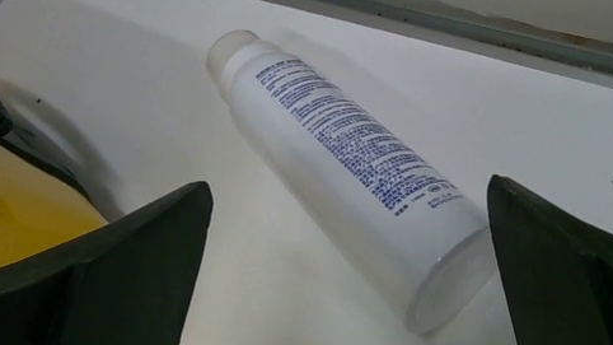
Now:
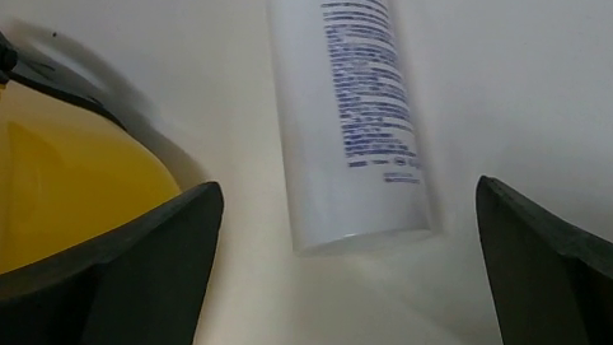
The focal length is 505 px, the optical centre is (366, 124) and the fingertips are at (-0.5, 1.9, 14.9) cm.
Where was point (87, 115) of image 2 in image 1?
[57, 184]
